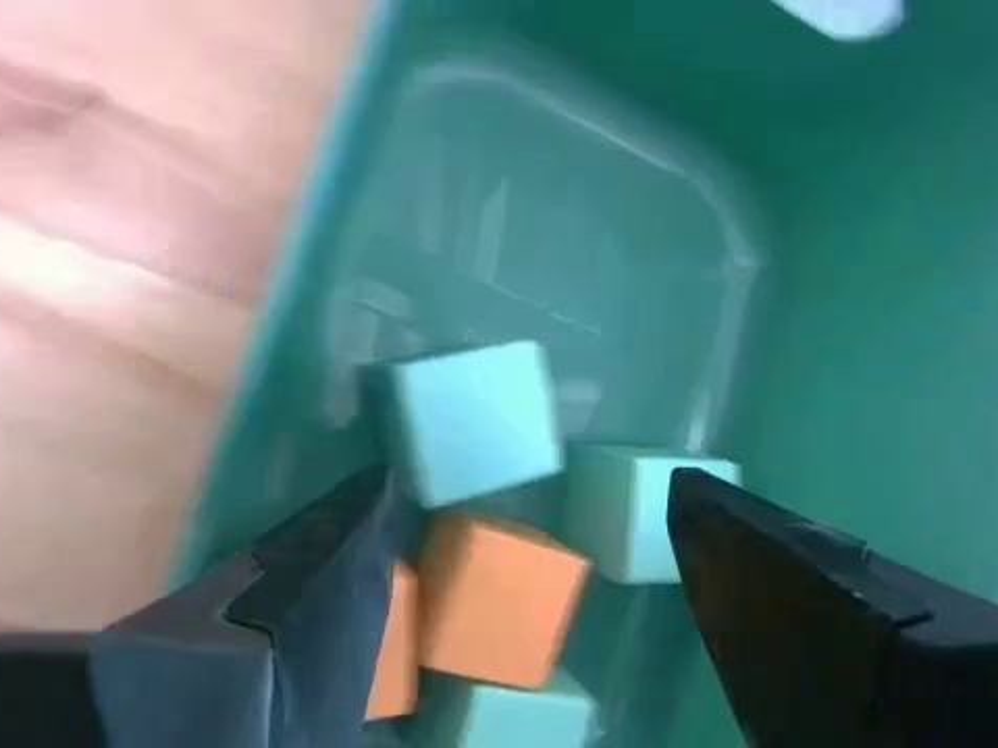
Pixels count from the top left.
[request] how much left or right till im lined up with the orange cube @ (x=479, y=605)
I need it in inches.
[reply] For the orange cube @ (x=479, y=605): 0.4 in left.
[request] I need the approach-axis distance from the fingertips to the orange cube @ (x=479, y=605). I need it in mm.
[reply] Roughly 22 mm ahead of the tips.
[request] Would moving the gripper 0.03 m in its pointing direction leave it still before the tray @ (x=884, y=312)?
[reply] yes
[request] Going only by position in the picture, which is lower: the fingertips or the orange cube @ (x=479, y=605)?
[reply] The orange cube @ (x=479, y=605) is lower in the picture.
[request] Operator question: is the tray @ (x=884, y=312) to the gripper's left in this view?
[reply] no
